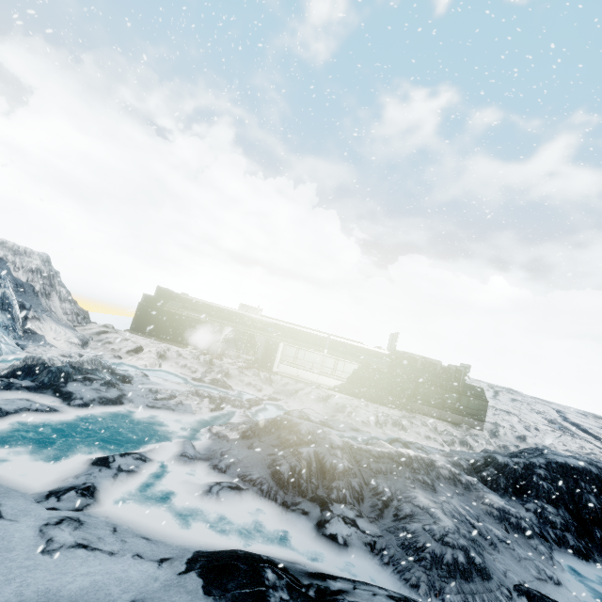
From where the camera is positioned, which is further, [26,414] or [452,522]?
[26,414]

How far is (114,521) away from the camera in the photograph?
6250 millimetres

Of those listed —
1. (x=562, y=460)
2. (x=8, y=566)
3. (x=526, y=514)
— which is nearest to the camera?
(x=8, y=566)

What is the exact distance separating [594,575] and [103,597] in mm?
14254

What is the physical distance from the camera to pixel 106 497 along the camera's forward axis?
704 cm

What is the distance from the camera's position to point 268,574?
521cm

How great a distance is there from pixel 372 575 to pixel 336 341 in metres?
22.6

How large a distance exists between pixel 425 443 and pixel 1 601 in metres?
21.4

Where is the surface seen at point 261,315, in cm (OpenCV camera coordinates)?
(-445, 162, 3350)

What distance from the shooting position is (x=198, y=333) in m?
27.6

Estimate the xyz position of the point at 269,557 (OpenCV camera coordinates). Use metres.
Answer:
(-0.62, 5.04, 5.92)

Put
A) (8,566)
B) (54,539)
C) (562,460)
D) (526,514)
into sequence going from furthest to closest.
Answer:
(562,460) → (526,514) → (54,539) → (8,566)

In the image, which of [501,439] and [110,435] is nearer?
[110,435]

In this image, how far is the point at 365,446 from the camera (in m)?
11.6

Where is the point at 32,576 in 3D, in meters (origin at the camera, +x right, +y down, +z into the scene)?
(-3.93, 4.03, 4.41)

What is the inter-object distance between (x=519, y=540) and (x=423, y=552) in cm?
523

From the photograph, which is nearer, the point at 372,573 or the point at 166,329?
the point at 372,573

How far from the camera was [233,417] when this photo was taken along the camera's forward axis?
1530 centimetres

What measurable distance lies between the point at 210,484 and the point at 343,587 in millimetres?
4657

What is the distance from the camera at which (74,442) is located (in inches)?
367

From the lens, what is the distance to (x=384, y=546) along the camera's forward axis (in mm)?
7672

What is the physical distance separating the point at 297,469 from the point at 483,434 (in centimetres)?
2219

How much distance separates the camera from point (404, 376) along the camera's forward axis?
2631 cm
